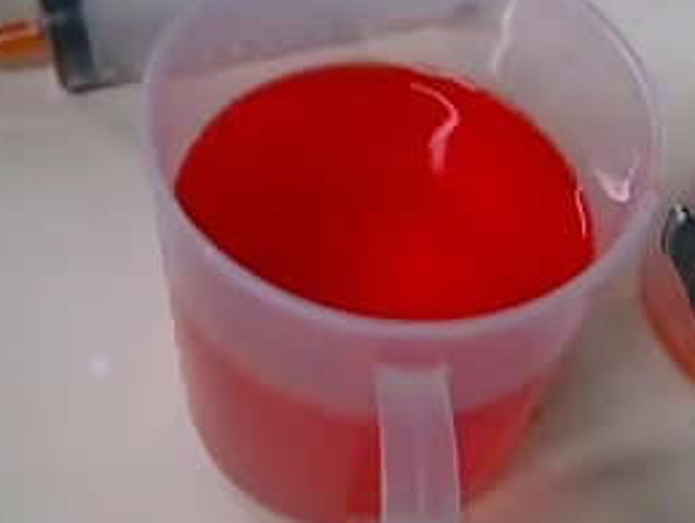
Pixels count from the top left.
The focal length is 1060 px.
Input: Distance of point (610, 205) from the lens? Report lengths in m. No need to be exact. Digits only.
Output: 0.21
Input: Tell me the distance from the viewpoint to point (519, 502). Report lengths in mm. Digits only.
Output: 257
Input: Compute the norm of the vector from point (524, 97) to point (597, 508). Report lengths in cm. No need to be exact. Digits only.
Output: 10
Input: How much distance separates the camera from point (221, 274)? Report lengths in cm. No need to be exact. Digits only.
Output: 18
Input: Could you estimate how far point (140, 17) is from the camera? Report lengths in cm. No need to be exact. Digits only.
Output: 31
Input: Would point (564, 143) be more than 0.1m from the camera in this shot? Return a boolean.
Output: true
